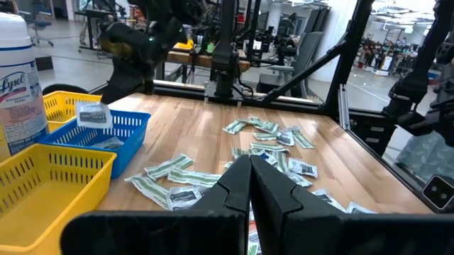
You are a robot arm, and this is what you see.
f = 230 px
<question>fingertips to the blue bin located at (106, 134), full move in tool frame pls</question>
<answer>You'd move 253 mm to the left, 109 mm down and 326 mm forward.</answer>
